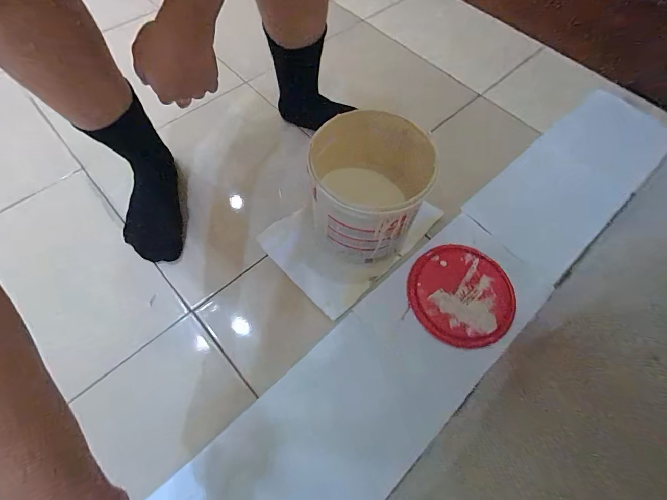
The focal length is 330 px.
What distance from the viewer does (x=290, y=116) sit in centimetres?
70.5

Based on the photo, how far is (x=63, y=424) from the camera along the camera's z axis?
0.819 feet

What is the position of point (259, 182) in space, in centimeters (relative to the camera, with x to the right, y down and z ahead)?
(-14.7, -13.3, 64.9)

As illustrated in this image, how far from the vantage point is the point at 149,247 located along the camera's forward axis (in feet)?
1.881

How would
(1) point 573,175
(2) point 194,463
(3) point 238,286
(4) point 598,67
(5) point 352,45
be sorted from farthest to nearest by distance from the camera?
(5) point 352,45, (1) point 573,175, (4) point 598,67, (3) point 238,286, (2) point 194,463

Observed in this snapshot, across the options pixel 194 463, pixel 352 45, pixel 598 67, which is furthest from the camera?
pixel 352 45

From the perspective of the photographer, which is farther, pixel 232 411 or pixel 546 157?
pixel 546 157

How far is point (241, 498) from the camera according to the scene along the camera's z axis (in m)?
0.435

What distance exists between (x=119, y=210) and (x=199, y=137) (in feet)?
0.693

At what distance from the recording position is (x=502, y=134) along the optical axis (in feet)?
2.387

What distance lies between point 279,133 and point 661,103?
2.588 ft

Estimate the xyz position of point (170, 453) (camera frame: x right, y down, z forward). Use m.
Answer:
(-0.218, 0.272, 0.439)

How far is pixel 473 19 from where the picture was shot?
0.893 meters

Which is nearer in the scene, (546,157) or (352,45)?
(546,157)

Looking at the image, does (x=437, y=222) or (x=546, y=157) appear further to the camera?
(x=546, y=157)

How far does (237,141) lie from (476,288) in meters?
0.547

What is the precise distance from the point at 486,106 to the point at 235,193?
0.601 m

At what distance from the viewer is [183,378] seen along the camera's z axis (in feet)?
1.608

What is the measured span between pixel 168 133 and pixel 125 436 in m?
0.539

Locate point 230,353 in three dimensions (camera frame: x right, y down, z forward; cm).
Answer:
(-15.9, 15.9, 50.5)

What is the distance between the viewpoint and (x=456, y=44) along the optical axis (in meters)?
0.934

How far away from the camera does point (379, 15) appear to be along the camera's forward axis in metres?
1.027

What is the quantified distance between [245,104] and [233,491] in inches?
27.62
